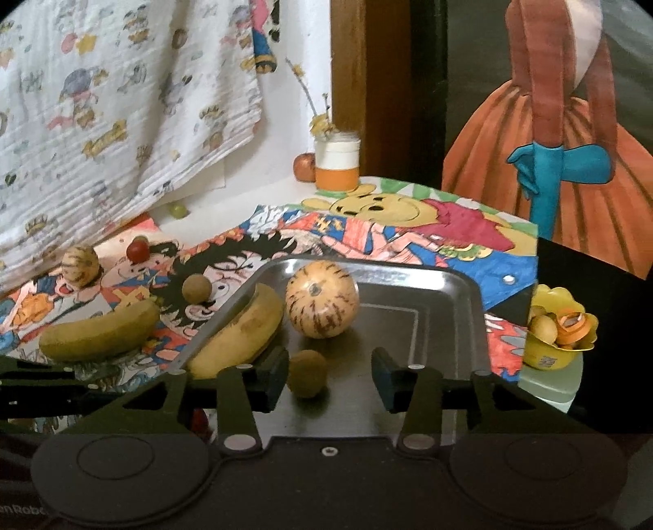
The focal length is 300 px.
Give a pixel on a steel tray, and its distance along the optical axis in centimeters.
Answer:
(445, 318), 22.6 centimeters

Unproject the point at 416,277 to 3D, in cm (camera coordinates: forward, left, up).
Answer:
(26.5, -7.7, 0.3)

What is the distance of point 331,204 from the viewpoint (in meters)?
0.473

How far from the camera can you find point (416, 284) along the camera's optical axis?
26.3cm

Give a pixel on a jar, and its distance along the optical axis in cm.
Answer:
(338, 163), 49.2 cm

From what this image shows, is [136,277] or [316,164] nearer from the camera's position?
[136,277]

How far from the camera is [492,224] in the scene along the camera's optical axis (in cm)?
40.5

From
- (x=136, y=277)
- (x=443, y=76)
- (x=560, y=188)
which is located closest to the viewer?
(x=136, y=277)

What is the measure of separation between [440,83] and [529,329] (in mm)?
570

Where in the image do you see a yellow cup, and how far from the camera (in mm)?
(559, 332), 440 mm

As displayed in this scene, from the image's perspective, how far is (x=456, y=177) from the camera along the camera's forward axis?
0.668 metres

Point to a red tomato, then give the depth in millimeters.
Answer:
(137,251), 320 millimeters

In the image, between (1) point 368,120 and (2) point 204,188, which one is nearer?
(2) point 204,188

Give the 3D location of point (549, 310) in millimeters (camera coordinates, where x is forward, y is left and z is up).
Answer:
(525, -467, -62)

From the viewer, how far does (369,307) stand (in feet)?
0.810

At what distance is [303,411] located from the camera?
0.555 ft

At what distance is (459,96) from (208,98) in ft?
1.755

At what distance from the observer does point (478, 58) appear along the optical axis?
48.0cm

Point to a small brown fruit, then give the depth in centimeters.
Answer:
(307, 373), 16.9 centimeters

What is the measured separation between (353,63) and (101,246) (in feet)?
1.761

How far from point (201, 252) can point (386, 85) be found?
50.8 centimetres

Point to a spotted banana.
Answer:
[241, 334]

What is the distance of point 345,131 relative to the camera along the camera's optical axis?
0.483 m
